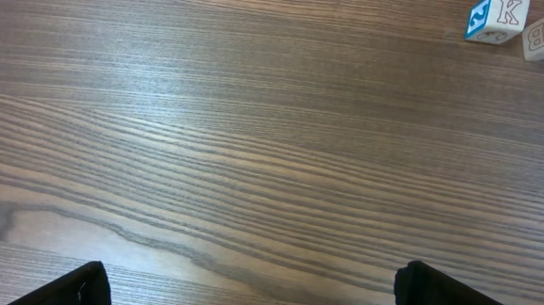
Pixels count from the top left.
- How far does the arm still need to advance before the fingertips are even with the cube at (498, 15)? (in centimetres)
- 21.0 cm
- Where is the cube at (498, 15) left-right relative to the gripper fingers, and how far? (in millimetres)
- right 199 mm
